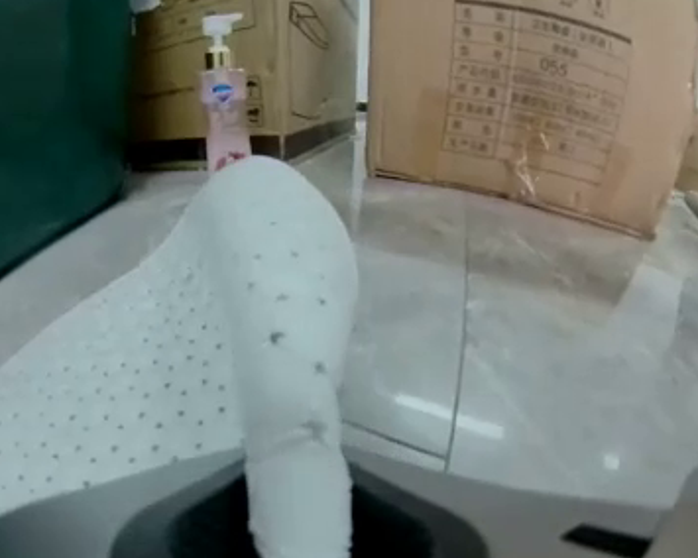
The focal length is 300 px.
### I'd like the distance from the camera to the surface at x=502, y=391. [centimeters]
16.8 cm

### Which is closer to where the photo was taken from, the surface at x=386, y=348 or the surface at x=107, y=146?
The surface at x=386, y=348

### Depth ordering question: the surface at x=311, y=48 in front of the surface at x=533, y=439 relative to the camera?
No

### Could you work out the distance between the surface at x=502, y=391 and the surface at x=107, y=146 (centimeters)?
58.1 cm

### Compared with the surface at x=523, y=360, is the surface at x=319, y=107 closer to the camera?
No

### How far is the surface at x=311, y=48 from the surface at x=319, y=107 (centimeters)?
15.6 cm

